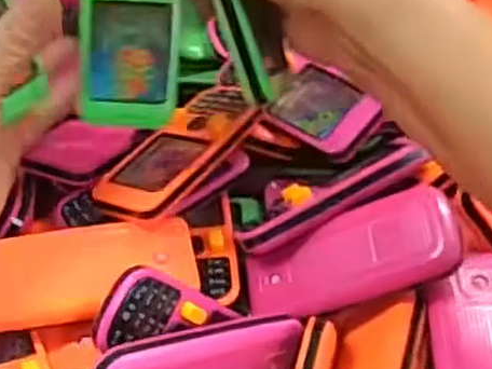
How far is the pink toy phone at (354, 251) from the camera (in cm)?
35.7
